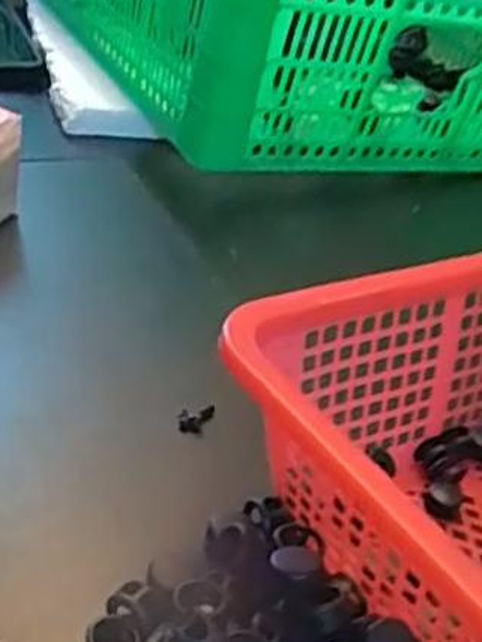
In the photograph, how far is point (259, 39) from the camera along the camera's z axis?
488 millimetres

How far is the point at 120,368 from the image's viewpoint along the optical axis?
1.286 feet

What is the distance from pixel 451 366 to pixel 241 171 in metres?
0.21

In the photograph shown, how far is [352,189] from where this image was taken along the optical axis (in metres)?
0.59

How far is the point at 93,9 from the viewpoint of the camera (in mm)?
655

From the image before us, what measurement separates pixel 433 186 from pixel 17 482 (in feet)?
1.23

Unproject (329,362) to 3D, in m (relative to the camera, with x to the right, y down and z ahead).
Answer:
(0.031, 0.016, 0.334)

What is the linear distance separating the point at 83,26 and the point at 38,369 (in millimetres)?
368

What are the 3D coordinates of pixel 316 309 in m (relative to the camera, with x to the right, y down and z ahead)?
(0.025, -0.003, 0.321)

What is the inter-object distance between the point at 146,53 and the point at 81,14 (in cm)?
11.0

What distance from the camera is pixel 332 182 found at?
58.1 centimetres

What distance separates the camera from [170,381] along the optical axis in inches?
15.07

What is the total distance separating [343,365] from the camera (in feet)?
1.12

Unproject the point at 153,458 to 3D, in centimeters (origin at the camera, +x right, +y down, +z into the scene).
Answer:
(-3.4, 5.3, 35.0)

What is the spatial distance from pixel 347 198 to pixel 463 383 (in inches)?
8.71

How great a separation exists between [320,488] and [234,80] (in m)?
0.27

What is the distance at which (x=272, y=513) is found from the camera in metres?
0.32

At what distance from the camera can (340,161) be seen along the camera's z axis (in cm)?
58.4
